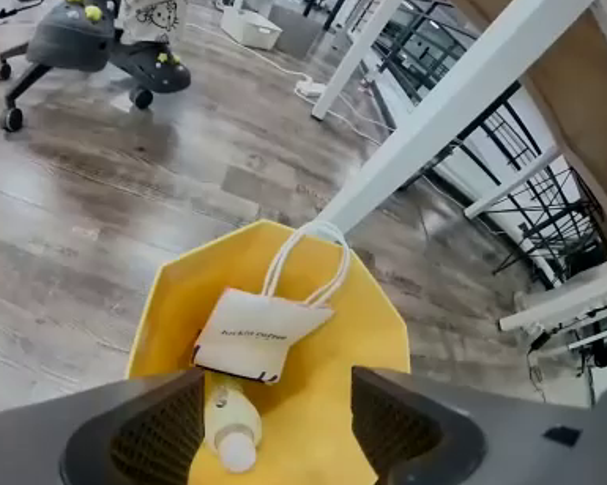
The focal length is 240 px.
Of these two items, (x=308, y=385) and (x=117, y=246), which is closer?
(x=308, y=385)

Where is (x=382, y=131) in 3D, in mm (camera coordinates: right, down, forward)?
(448, -623, 1259)

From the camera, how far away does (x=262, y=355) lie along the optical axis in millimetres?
265

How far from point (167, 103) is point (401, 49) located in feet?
6.856

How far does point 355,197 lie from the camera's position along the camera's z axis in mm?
402

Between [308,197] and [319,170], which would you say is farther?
[319,170]

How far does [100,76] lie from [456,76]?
95.7cm

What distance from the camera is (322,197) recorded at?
0.701 m

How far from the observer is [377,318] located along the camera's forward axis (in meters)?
0.225

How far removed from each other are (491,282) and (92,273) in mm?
1565

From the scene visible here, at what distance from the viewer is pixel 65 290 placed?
0.900ft

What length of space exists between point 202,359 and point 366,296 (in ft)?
0.662

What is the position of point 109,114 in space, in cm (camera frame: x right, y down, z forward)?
(-51.1, -35.8, 47.8)

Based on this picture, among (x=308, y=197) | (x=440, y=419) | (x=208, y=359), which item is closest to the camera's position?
(x=440, y=419)

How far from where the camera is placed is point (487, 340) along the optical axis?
82.4cm

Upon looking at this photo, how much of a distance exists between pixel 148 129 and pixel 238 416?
664mm

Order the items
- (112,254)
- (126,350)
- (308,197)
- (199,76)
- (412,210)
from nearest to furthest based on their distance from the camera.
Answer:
(126,350) → (112,254) → (308,197) → (199,76) → (412,210)

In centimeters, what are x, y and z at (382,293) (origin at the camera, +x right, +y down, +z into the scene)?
(7.4, 4.7, 21.6)

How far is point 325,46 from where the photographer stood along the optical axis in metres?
1.981

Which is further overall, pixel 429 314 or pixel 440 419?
pixel 429 314

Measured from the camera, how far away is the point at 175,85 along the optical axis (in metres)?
0.498

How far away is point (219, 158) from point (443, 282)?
862 millimetres

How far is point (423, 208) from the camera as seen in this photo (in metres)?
1.035
